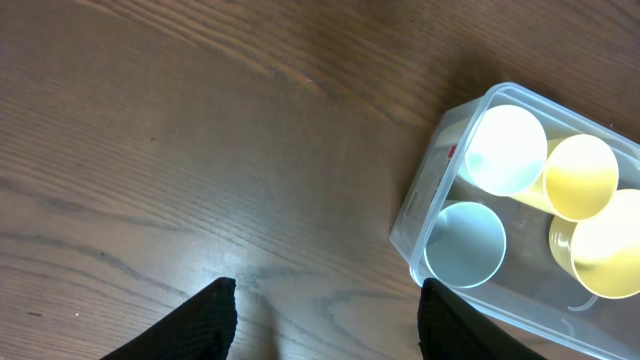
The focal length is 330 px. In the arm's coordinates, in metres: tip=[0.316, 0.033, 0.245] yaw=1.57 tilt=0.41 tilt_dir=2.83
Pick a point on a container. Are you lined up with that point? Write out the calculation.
Container: pixel (532, 295)
Where the gripper would land: (289, 195)
Error right in the image ≈ 0.296 m
Error up in the image ≈ -0.125 m
Image right, in the arm's axes = (cos(yaw), sin(yaw)) = (cos(1.57), sin(1.57)) = (0.001, 1.000)
Image up, in the arm's axes = (-sin(yaw), cos(yaw)) = (-1.000, 0.001)
Move = error right × image right + error up × image up = 0.296 × (0.001, 1.000) + (-0.125) × (-1.000, 0.001) = (0.125, 0.296) m
Goal = tip + move = (0.316, 0.033) + (0.125, 0.296) = (0.441, 0.329) m
Distance to move = √(0.125² + 0.296²) = 0.321 m
Lined up (within 0.02 m)? 0.321 ≥ 0.02, so no
